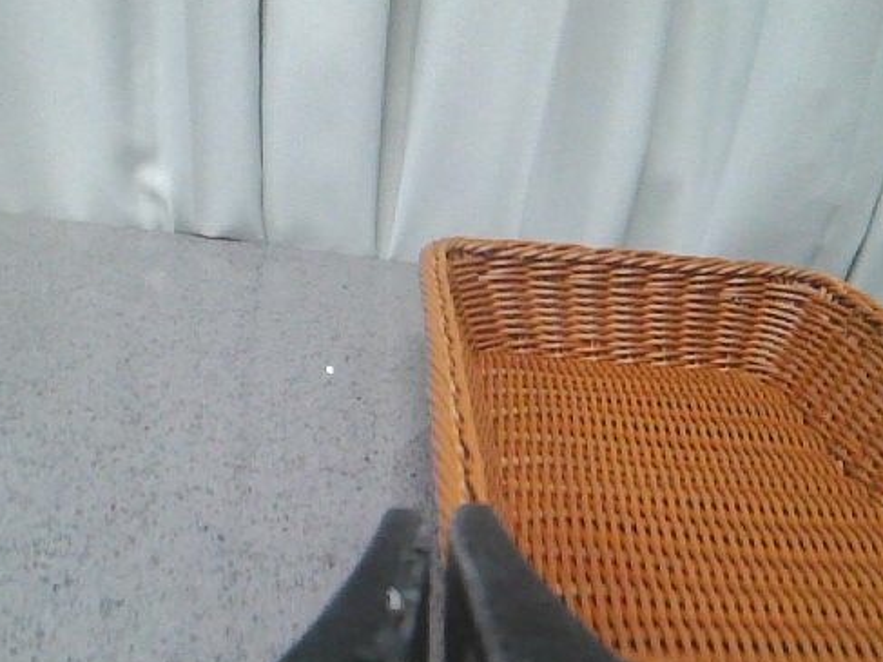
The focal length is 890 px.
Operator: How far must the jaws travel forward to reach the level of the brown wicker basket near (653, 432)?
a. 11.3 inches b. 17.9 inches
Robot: a.
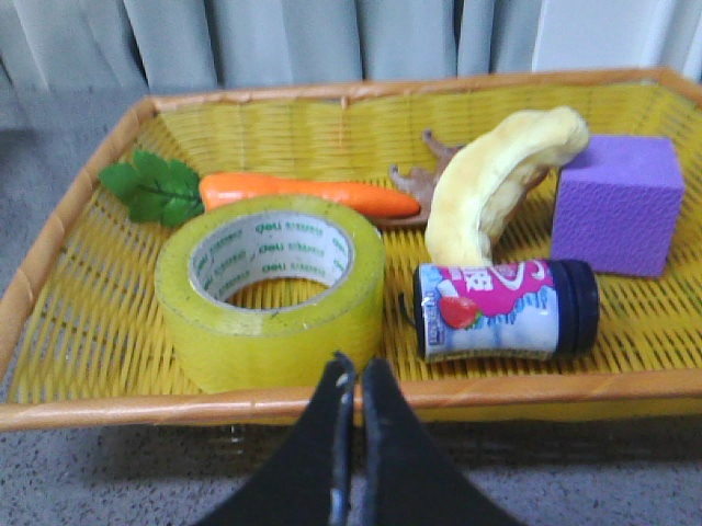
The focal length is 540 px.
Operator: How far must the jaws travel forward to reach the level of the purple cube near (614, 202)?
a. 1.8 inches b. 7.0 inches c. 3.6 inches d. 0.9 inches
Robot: b.
